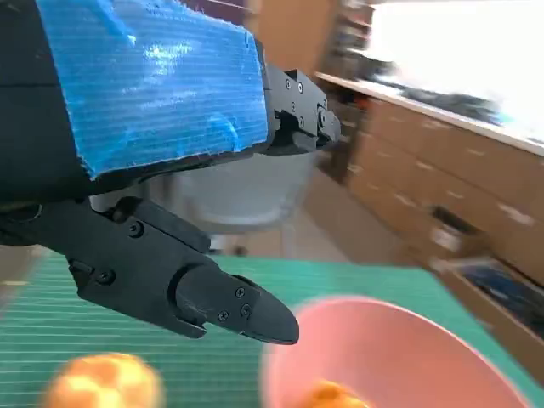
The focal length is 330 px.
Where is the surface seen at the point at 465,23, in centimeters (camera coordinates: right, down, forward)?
(121.6, -114.4, 206.4)

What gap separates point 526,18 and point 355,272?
6.699 feet

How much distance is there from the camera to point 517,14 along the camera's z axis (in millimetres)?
1790

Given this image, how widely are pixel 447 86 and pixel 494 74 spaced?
11.96 inches

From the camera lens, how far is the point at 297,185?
0.932 meters

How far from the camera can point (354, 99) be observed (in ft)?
8.960

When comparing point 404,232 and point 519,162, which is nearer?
point 519,162

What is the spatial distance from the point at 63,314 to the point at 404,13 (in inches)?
116.49

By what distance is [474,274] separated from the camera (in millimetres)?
1575

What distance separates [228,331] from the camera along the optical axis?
0.362 metres

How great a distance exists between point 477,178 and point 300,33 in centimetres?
162.2

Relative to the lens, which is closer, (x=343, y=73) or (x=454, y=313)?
(x=454, y=313)

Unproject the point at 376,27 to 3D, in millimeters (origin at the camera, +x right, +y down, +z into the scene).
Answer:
(882, -1487, 2753)

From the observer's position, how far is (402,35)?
2522 mm

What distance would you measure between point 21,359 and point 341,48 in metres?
3.084

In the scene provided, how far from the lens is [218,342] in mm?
347

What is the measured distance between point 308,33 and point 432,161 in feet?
4.447

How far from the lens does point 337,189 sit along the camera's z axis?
271.3 centimetres

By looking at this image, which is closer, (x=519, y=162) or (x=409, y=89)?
(x=519, y=162)

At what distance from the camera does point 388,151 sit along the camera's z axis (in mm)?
2337

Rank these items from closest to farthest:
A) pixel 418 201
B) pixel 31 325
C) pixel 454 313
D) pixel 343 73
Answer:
pixel 31 325, pixel 454 313, pixel 418 201, pixel 343 73

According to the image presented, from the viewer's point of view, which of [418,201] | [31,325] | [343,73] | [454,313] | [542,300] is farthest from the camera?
[343,73]

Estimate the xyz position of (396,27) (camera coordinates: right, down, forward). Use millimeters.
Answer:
(981, -1395, 2581)
